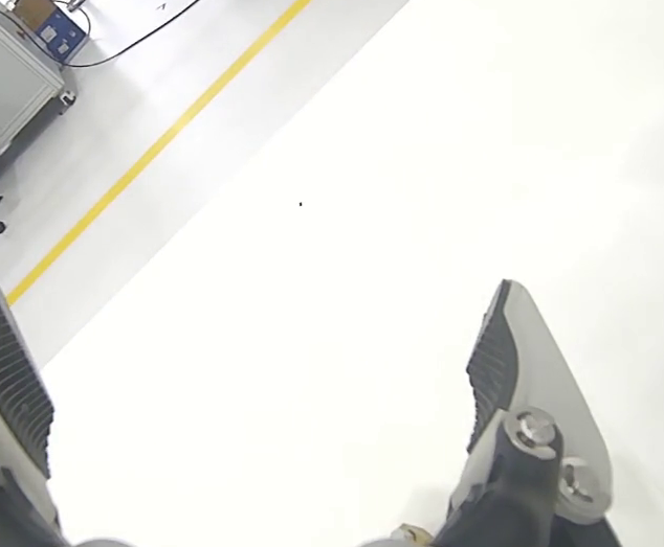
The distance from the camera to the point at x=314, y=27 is 185.5 cm.
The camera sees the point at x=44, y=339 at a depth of 174.7 cm.
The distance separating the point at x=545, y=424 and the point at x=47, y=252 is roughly 232.6 cm.
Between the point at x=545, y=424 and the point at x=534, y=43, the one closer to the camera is the point at x=545, y=424.
